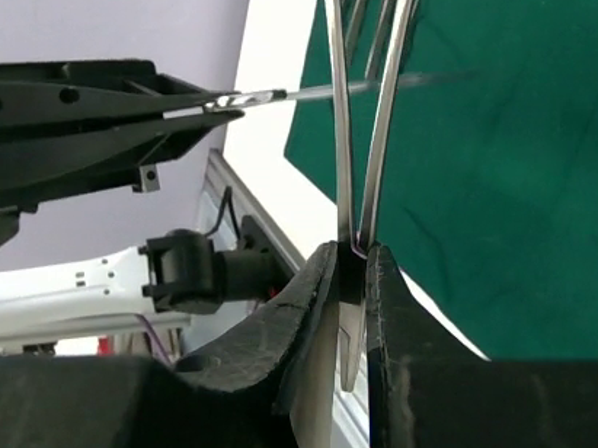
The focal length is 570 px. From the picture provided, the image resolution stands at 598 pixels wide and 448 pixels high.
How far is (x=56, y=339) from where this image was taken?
642 mm

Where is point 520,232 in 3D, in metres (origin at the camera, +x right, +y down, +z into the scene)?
(0.146, 0.006, 0.365)

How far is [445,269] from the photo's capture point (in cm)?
43.2

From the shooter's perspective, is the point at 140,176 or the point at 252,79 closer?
the point at 140,176

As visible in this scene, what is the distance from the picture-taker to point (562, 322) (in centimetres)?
33.6

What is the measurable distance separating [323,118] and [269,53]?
18.8 centimetres

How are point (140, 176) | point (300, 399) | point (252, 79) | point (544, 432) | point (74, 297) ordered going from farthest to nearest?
1. point (252, 79)
2. point (74, 297)
3. point (140, 176)
4. point (300, 399)
5. point (544, 432)

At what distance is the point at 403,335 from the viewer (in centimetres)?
8.6

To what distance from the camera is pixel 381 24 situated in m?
0.50

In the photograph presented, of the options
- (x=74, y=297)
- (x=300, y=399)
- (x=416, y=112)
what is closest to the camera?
(x=300, y=399)

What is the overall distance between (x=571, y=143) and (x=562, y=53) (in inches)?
2.24

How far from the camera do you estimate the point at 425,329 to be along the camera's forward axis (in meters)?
0.09

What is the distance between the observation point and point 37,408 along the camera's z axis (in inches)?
1.38

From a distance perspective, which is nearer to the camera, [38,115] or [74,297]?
[38,115]

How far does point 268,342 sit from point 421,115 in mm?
397

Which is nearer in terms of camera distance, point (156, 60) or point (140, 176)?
point (140, 176)

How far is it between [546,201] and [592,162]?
41 mm

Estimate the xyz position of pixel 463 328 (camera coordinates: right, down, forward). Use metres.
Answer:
(0.121, 0.077, 0.415)

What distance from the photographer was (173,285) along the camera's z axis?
638 millimetres

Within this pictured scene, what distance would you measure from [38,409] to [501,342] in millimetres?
385

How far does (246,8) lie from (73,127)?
619 millimetres

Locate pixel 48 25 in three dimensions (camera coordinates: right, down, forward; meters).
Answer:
(-0.323, -0.259, 0.772)

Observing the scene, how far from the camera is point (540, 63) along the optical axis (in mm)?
345
